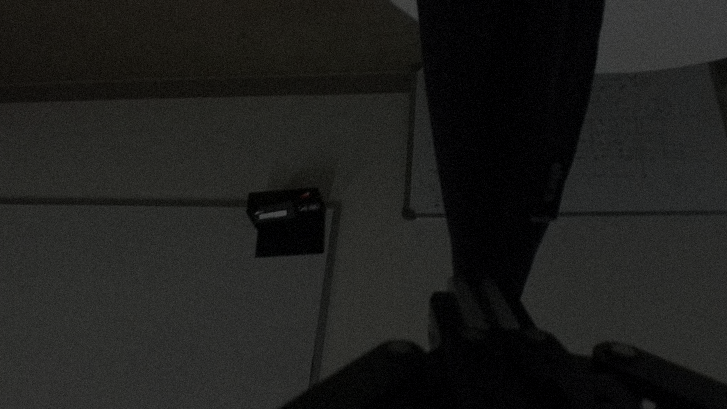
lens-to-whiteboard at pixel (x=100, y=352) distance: 1.4 metres
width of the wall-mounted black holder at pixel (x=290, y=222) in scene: 0.2 metres
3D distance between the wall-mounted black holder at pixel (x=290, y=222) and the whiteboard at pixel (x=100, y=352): 0.6 metres
